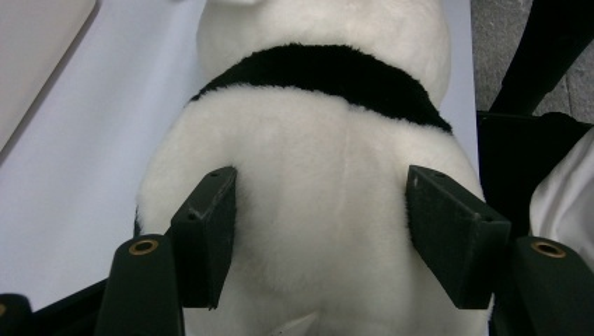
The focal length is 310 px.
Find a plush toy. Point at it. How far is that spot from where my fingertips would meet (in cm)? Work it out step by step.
Where the fingertips would meet: pixel (323, 188), depth ≈ 11.4 cm
Plush toy: pixel (313, 114), depth ≈ 9.2 cm
Ahead = object depth - fingertip depth = 9.2 - 11.4 = -2.2 cm
Right of the fingertips ≈ -0.5 cm
Down from the fingertips ≈ -2.4 cm
Total distance = sqrt(ahead^2 + right^2 + down^2) = sqrt((-2.2)^2 + (-0.5)^2 + (-2.4)^2) = 3.3 cm
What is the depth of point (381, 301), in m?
0.084
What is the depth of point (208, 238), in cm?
6.7
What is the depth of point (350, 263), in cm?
8.5
